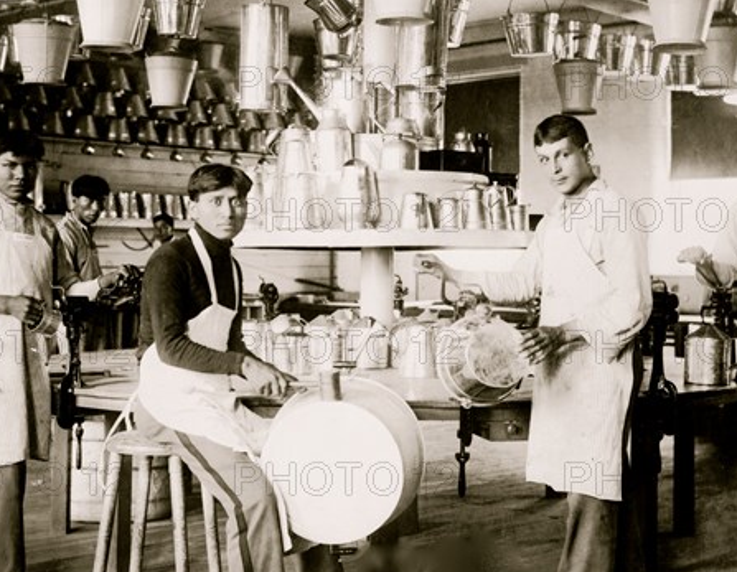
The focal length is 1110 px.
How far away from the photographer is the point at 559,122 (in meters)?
3.44

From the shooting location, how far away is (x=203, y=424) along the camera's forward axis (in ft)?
10.8

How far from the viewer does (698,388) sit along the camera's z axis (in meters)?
4.24

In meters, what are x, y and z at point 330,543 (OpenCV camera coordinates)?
(-0.11, 0.76, 3.25)

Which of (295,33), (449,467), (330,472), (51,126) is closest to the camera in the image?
(330,472)

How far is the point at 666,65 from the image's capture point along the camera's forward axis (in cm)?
490

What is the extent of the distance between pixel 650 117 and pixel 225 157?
3.92 meters

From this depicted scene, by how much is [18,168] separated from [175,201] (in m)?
5.90

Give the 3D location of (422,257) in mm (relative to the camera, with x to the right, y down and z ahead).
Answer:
(185, -95, 3778)

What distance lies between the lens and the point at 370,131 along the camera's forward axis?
4.75 m

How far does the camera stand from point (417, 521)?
198 inches

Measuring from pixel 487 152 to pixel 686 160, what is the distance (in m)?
4.54

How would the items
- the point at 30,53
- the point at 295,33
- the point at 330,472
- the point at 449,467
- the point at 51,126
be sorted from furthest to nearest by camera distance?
the point at 295,33, the point at 51,126, the point at 449,467, the point at 30,53, the point at 330,472

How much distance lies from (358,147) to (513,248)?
0.74 m

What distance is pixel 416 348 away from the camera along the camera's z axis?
3.84 meters

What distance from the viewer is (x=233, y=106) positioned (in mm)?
10086

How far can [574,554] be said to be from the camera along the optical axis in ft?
11.3

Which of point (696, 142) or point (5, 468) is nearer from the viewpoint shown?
point (5, 468)

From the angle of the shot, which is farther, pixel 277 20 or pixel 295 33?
pixel 295 33

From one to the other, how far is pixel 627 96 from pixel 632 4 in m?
3.85

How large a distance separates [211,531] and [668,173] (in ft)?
21.3

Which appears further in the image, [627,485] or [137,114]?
[137,114]

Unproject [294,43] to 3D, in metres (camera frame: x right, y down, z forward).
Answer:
(-0.74, -2.43, 11.23)
